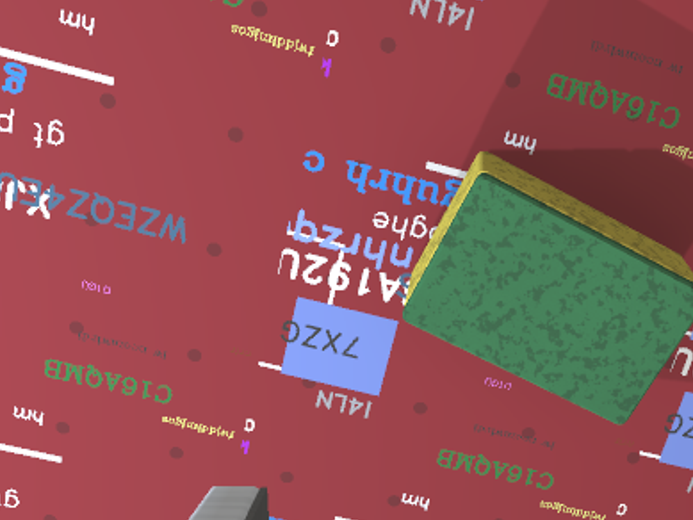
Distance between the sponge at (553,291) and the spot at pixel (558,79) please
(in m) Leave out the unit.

0.077

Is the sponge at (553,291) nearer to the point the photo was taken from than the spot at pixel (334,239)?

yes

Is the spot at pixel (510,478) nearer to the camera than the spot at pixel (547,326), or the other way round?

spot at pixel (547,326)

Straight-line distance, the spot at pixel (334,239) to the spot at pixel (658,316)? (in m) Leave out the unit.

0.124

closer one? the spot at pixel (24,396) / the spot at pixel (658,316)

spot at pixel (658,316)

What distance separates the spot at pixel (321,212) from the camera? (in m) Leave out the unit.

0.313

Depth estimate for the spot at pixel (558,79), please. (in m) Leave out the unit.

0.282

